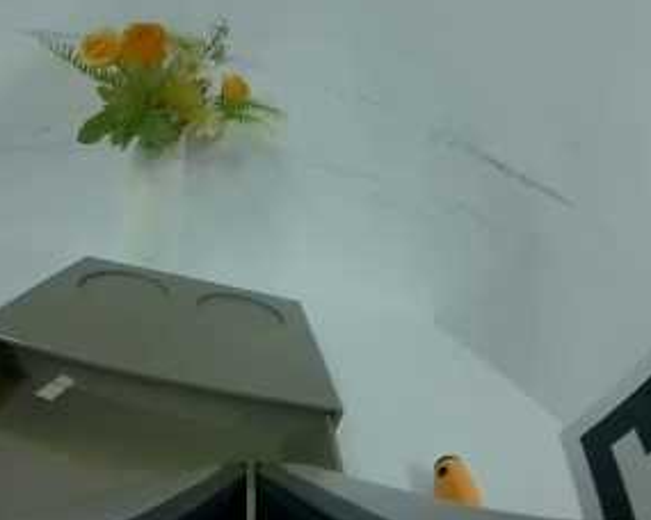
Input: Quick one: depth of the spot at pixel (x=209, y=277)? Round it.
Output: 47 centimeters or so.
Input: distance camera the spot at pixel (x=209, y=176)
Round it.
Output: Looks like 43 centimeters.
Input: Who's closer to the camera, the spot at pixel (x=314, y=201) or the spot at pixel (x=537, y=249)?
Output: That would be the spot at pixel (x=314, y=201).
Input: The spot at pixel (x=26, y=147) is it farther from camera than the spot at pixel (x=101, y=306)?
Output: Yes
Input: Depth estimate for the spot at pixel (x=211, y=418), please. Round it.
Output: Depth: 19 centimeters.
